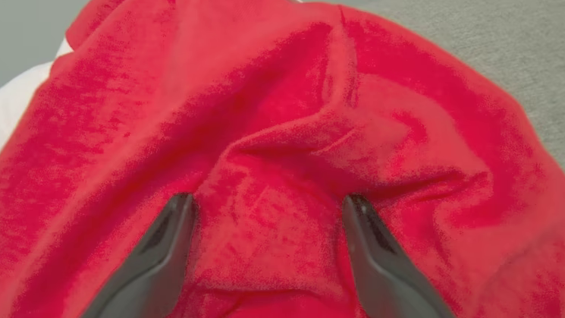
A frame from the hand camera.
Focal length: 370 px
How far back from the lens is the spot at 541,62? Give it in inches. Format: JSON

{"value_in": 8.0}

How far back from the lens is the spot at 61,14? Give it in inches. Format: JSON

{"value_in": 19.4}

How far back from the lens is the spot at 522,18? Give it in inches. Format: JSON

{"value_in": 9.1}

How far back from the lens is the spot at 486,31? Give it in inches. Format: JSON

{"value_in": 8.9}

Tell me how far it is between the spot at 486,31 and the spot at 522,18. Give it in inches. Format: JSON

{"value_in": 1.0}

